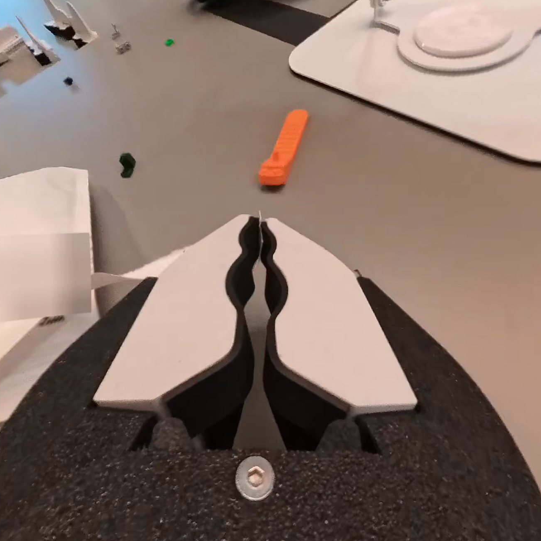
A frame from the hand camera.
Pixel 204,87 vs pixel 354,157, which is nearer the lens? pixel 354,157
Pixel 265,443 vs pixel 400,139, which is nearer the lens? pixel 265,443
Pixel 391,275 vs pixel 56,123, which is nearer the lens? pixel 391,275
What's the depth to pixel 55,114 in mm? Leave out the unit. 336
